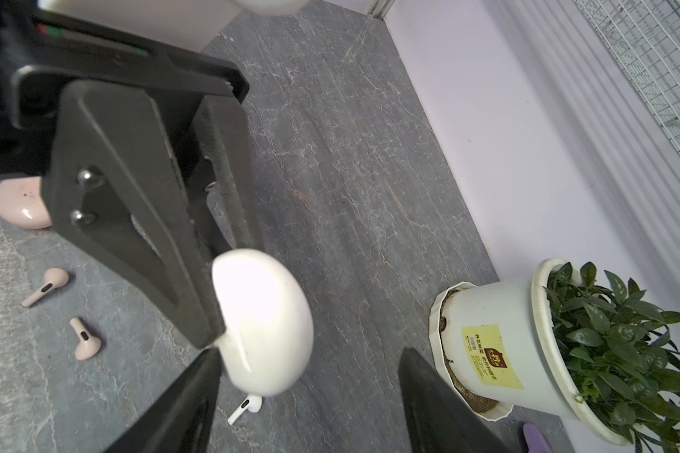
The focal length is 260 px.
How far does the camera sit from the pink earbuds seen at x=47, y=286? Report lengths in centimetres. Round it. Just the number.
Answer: 21
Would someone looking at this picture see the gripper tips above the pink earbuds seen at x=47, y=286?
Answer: no
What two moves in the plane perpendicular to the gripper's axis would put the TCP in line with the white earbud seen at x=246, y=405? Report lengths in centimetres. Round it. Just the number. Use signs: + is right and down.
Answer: (-6, 16)
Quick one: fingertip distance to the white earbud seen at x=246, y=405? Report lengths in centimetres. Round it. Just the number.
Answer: 19
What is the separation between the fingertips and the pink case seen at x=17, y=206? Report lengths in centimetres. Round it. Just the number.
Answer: 27
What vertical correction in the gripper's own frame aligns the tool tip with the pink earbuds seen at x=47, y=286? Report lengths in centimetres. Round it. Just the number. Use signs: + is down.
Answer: 5
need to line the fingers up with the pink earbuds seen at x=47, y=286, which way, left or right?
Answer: left
